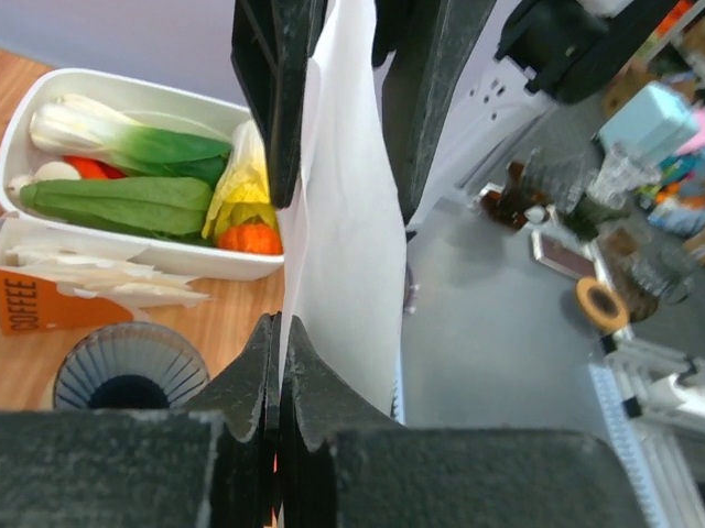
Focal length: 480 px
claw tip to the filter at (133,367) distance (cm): 23.2
